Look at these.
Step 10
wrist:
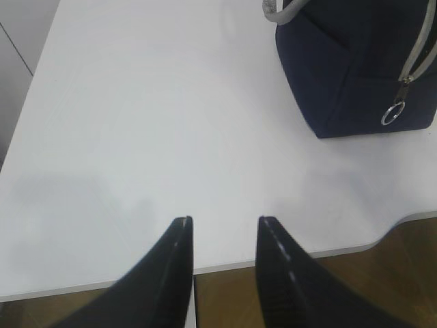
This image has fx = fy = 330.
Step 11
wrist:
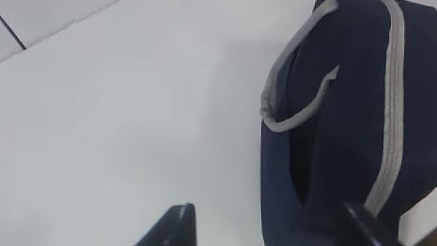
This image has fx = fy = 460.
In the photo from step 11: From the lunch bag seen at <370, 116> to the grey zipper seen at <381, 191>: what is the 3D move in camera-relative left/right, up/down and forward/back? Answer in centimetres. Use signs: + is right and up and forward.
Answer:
[+0.8, -5.8, +0.3]
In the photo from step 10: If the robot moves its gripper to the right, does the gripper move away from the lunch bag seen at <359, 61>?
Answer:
Nope
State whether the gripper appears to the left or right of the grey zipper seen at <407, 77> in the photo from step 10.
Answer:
left
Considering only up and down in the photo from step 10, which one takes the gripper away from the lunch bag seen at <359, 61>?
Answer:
down
